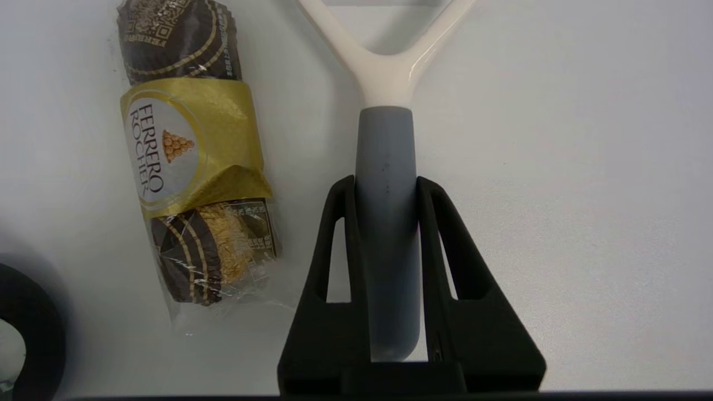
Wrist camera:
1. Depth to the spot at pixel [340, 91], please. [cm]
14.5
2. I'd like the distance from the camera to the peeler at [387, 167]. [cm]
11.5
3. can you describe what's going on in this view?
a black two-fingered gripper is positioned around the handle of a y-shaped utensil on a pale, plain surface. to the left there's a packet of wrapped ferrero rocher chocolates, and part of a round black object pokes in at the lower left edge.
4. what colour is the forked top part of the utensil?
white or off-white
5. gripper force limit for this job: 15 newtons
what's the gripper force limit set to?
15 newtons
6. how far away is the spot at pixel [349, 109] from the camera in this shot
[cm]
14.5
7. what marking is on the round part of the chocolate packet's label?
it has the ferrero rocher name and a picture of a little pyramid of chocolates.
